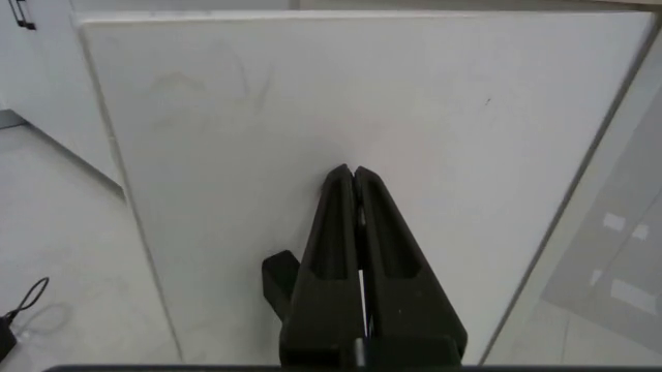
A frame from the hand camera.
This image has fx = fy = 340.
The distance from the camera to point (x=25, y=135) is 1.8 m.
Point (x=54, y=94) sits 1.3 m from the camera.
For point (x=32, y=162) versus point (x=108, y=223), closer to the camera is point (x=108, y=223).
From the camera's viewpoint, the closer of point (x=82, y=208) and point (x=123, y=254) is point (x=123, y=254).
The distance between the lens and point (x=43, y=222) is 1.2 m.
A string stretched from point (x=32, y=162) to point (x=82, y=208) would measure 0.6 m.
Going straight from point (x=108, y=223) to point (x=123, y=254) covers 0.2 m.
